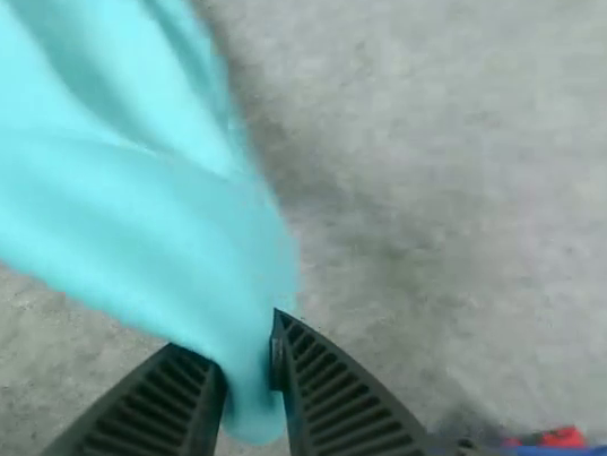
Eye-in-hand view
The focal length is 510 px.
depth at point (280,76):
11.5 inches
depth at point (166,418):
3.5 inches
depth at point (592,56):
14.1 inches
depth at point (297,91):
11.6 inches
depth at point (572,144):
14.0 inches
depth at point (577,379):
14.4 inches
